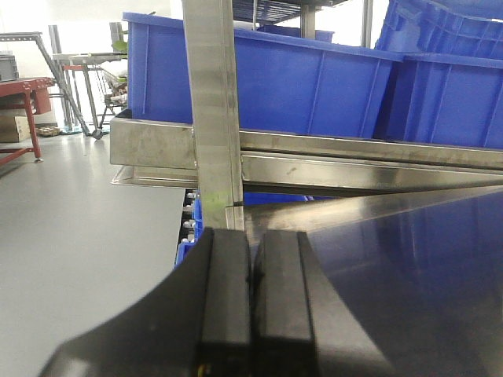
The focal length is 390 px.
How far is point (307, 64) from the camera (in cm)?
63.5
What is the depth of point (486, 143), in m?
0.67
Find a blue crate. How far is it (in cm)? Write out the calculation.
Position in the image: (448, 96)
Edges: (438, 142), (445, 55)
Apparent size = √((445 − 438)² + (142 − 55)²) = 87 px
True size ≈ 14.3 cm
Distance from the camera = focal length × true size ÷ apparent size = 390 × 14.3 ÷ 87 = 64.1 cm
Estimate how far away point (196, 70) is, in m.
0.50
